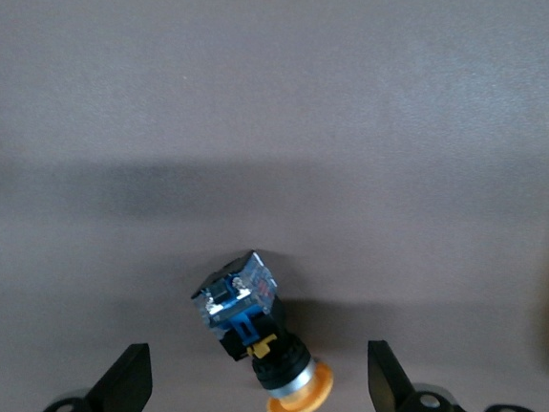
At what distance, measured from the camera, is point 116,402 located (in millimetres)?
119

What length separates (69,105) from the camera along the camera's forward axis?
0.648ft

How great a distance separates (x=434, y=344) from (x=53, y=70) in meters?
0.247

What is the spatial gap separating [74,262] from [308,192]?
0.139 metres

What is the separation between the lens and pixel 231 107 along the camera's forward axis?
0.615 ft

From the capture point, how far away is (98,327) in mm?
217

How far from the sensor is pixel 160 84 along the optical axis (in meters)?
0.190

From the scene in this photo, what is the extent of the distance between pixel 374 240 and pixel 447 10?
0.112 m

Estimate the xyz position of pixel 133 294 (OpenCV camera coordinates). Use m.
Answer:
(-0.081, 0.051, 0.212)

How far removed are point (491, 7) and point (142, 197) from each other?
0.632 feet

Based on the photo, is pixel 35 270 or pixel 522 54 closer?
pixel 522 54

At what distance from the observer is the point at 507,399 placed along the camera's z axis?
191 millimetres

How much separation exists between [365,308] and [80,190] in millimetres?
168

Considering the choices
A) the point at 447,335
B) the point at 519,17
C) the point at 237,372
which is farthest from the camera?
the point at 237,372

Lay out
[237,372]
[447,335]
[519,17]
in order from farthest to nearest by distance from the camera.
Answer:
[237,372], [447,335], [519,17]

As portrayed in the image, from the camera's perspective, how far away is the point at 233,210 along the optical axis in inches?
7.73

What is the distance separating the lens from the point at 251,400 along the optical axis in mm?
213

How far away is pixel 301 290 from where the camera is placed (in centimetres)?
19.8

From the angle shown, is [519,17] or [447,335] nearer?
[519,17]

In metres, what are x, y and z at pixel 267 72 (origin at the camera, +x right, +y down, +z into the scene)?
(-0.003, -0.066, 0.182)

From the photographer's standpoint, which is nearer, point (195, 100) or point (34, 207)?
point (195, 100)

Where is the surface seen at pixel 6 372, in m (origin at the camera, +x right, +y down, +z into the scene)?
(-0.167, 0.103, 0.230)

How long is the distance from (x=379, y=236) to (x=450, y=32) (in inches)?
3.99
